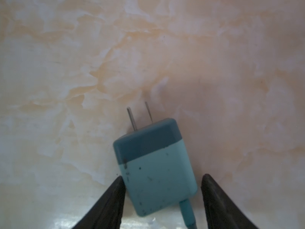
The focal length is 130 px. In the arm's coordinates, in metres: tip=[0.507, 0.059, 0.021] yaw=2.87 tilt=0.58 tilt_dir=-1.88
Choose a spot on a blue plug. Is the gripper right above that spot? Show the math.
Blue plug: pixel (153, 168)
Going straight down, the gripper lands at: (161, 182)
Offset right in the image ~ -0.005 m
Offset up in the image ~ 0.016 m
Image right, in the arm's axes = (cos(yaw), sin(yaw)) = (cos(2.87), sin(2.87)) = (-0.963, 0.268)
Image up, in the arm's axes = (-sin(yaw), cos(yaw)) = (-0.268, -0.963)
Move = offset right * image right + offset up * image up = -0.005 * (-0.963, 0.268) + 0.016 * (-0.268, -0.963) = (0.001, -0.017) m
Target = tip + move = (0.507, 0.059) + (0.001, -0.017) = (0.508, 0.042) m
Distance to move = sqrt(0.001**2 + (-0.017)**2) = 0.017 m
Lined up (within 0.02 m)? 0.017 < 0.02, so yes
